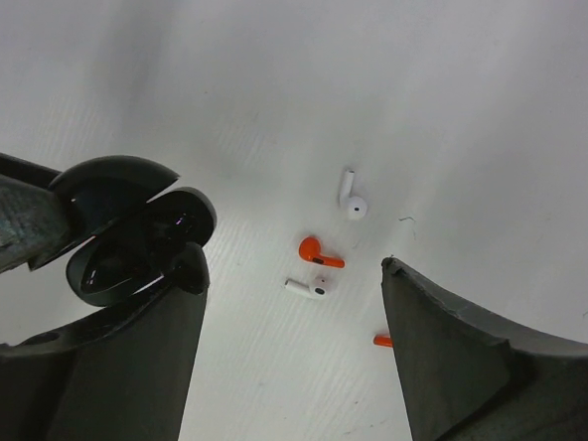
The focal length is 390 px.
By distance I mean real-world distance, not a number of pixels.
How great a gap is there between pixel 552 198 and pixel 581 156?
3.1 cm

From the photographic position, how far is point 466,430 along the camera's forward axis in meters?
0.077

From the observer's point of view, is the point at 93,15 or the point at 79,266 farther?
the point at 93,15

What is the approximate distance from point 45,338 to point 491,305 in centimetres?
25.9

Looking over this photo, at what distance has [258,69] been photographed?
0.259 metres

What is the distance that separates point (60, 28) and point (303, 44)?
0.568ft

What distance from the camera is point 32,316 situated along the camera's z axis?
11.83 inches

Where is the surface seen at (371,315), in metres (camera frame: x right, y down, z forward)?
(0.054, 0.066, 0.268)

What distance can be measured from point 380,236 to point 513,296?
96 millimetres

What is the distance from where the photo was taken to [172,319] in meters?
0.107

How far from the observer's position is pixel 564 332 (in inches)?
9.97

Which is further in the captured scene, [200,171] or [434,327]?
[200,171]

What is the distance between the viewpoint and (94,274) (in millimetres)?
115

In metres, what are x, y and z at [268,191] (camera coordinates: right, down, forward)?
(-0.017, -0.020, 0.267)

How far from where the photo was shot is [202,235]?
0.120 m

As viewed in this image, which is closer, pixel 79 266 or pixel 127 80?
pixel 79 266

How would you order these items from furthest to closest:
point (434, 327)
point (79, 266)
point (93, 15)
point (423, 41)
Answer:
point (93, 15)
point (423, 41)
point (79, 266)
point (434, 327)

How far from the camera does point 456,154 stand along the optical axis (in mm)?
250

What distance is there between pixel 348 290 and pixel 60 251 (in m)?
0.200

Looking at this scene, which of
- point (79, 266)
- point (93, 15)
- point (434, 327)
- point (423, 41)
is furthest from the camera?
point (93, 15)

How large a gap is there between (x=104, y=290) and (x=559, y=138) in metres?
0.267

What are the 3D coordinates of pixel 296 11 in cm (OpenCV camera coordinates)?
(0.2, -13.7, 25.2)

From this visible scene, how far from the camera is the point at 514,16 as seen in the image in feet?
0.776
